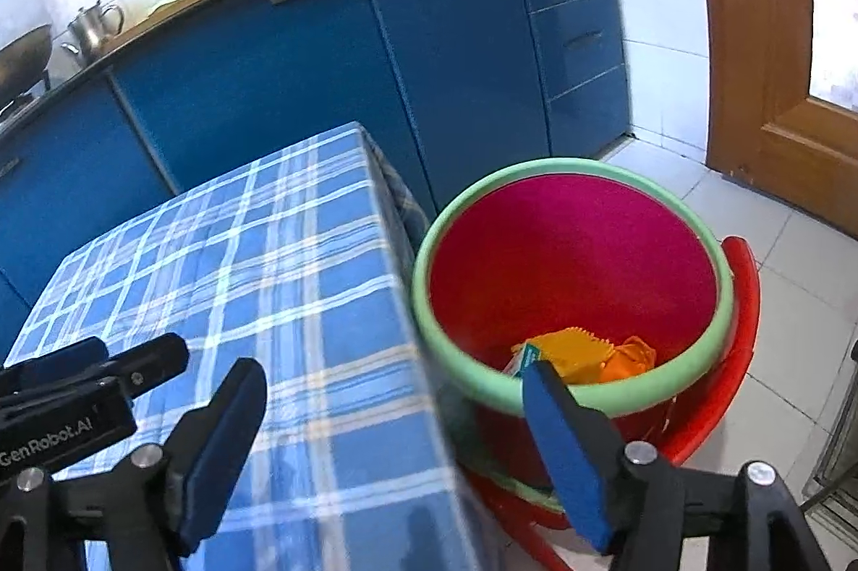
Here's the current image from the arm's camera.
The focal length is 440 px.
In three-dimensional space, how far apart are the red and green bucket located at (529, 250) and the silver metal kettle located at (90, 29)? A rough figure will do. Approximately 1.07 meters.
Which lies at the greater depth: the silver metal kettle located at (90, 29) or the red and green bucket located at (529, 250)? The silver metal kettle.
